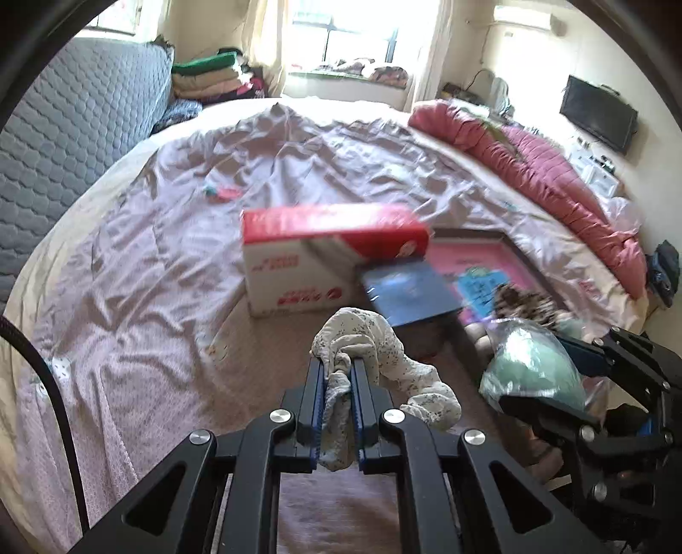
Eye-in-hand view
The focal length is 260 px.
distance from camera to the surface at (272, 198): 0.390 meters
distance from camera to the surface at (529, 332): 0.112 meters
distance from camera to the surface at (211, 176): 0.409 meters
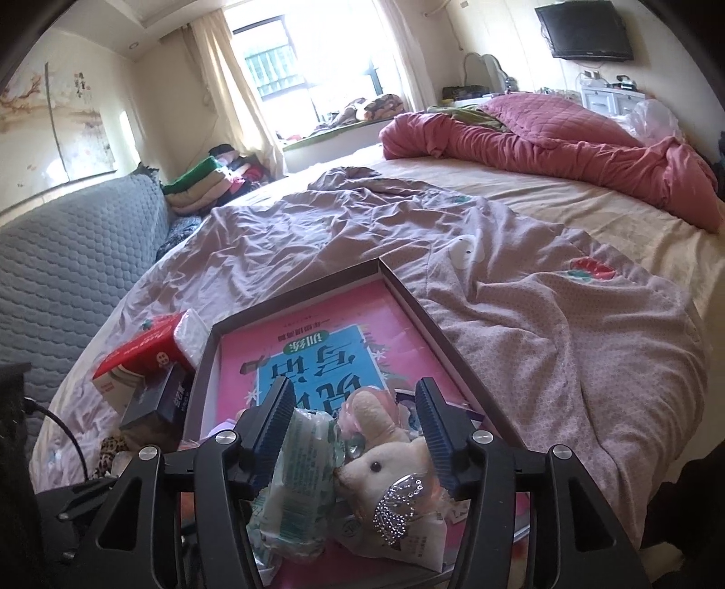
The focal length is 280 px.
distance from camera to the surface at (323, 242): 0.527 meters
distance from camera to the surface at (298, 157): 2.580 meters
distance from camera to the surface at (384, 399): 0.149 meters
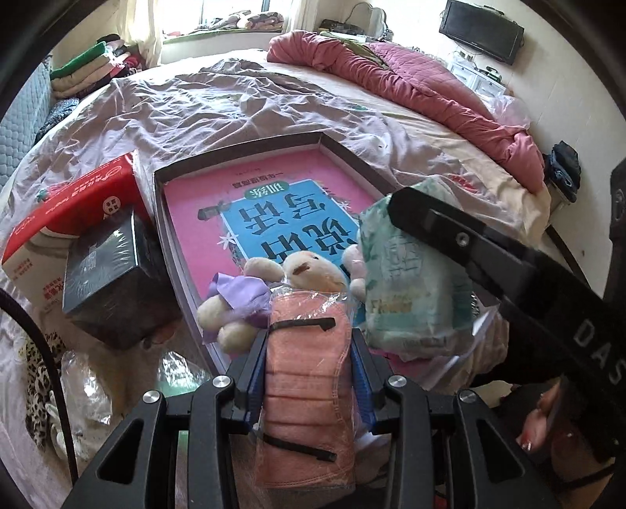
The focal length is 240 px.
distance from camera to the surface at (345, 428): 0.084 meters
distance from camera to the surface at (220, 231): 0.205 meters
distance from camera to the surface at (130, 401): 0.121 meters
